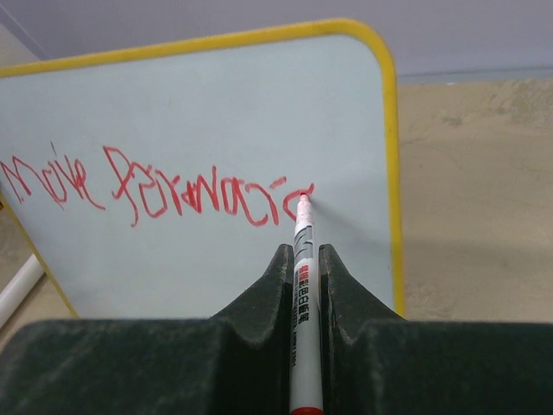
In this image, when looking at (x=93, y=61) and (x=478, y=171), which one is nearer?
(x=93, y=61)

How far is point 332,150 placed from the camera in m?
0.193

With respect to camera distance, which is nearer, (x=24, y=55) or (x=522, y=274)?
(x=24, y=55)

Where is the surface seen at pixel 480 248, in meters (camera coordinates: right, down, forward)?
(0.202, 0.040, 0.350)

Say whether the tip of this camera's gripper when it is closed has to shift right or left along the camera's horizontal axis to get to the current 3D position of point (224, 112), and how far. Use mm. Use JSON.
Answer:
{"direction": "left", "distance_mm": 41}

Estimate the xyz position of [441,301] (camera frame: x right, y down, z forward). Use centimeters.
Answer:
(15.6, 8.8, 33.8)

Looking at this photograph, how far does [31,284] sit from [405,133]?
0.524m

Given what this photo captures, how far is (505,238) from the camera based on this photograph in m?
0.347

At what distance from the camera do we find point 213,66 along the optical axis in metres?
0.201

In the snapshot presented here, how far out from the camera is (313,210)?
0.214 metres

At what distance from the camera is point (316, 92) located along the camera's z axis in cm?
18.2

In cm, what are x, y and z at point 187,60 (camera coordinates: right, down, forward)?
(-4.7, -7.8, 20.6)

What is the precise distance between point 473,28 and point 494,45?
0.038m

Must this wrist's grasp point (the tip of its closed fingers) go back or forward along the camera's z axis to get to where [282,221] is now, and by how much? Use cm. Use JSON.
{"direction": "forward", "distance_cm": 7.9}

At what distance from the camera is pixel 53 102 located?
0.263 m

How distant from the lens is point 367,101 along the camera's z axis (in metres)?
0.173

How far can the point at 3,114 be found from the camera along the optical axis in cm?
29.0

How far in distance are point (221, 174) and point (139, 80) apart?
0.071 m

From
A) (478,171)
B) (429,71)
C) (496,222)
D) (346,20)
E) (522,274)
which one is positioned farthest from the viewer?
(429,71)

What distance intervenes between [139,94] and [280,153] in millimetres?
94

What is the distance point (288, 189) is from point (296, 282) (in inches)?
3.97

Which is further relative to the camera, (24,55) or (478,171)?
(478,171)

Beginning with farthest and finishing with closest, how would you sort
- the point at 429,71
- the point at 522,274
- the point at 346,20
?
1. the point at 429,71
2. the point at 522,274
3. the point at 346,20

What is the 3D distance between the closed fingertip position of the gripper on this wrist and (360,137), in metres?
0.078

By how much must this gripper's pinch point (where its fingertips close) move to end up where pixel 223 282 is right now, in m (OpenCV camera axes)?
(-0.050, 0.026, 0.127)

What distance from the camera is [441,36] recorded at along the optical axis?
0.466 m

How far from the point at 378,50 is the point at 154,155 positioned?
0.500ft
